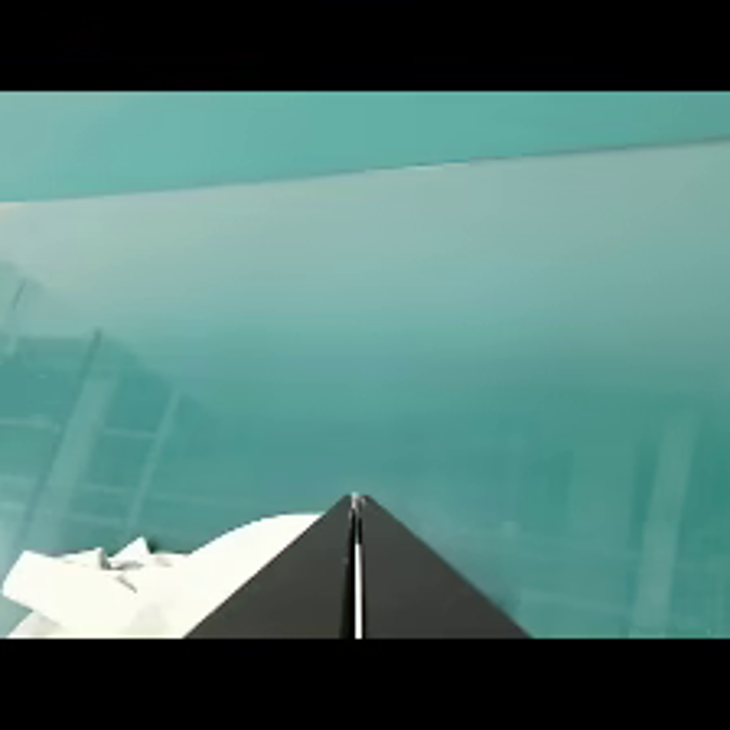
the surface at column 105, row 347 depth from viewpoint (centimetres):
72.4
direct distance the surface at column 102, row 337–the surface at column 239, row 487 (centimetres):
24.3
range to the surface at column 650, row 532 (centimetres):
45.8
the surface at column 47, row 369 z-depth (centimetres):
74.4
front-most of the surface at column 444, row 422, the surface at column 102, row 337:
surface at column 444, row 422
